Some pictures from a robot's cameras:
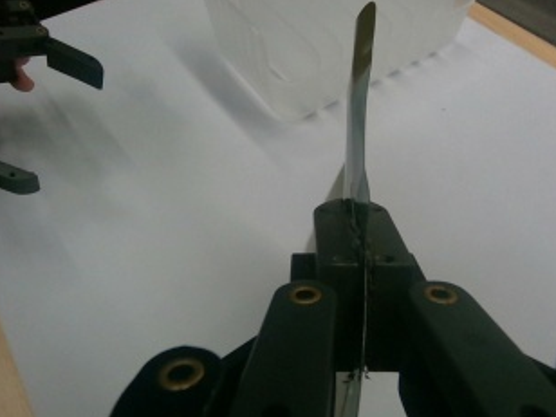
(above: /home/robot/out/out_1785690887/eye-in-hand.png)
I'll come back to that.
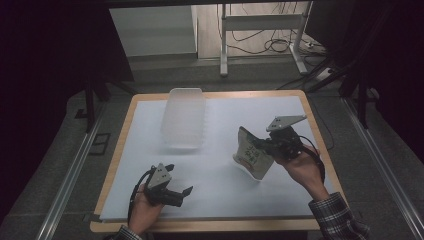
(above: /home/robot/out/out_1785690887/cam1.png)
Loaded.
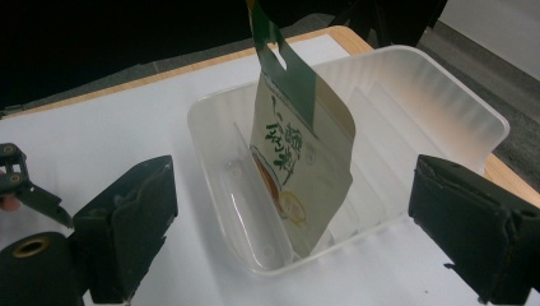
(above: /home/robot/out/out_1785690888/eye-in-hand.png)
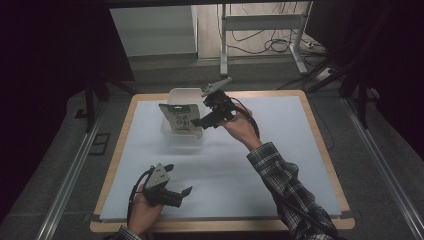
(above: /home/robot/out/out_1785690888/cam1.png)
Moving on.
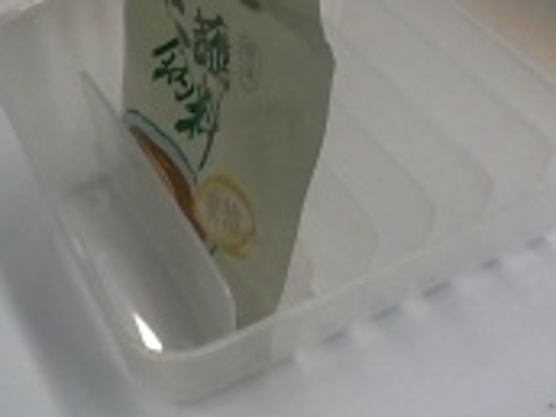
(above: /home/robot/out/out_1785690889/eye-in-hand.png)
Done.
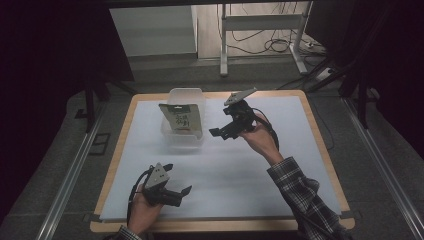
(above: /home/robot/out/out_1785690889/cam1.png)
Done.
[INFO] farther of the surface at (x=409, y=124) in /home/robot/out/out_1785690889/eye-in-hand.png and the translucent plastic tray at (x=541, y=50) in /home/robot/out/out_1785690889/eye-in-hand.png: The translucent plastic tray at (x=541, y=50) in /home/robot/out/out_1785690889/eye-in-hand.png
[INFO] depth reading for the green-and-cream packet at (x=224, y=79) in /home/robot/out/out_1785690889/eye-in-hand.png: 8 inches
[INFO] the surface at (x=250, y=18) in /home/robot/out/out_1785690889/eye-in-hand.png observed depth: 7 inches
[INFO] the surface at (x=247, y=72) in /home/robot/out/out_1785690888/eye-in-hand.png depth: 15 inches
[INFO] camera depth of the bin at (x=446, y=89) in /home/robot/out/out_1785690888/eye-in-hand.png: 10 inches
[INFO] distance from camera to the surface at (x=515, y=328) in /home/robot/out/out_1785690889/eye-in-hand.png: 11 inches
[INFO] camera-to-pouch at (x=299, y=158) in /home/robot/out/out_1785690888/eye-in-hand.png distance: 7 inches
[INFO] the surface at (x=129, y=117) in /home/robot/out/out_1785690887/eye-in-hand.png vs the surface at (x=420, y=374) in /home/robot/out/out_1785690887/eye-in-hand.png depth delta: 12 inches
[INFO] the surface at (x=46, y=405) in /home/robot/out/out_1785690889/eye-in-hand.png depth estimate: 10 inches
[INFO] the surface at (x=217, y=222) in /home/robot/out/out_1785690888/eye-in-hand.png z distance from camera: 10 inches
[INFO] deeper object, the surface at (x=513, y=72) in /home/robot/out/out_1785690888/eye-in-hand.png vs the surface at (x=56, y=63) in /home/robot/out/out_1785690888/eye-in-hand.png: The surface at (x=513, y=72) in /home/robot/out/out_1785690888/eye-in-hand.png
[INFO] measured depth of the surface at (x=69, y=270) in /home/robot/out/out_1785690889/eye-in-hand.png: 11 inches
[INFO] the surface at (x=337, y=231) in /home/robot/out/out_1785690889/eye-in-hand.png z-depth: 10 inches
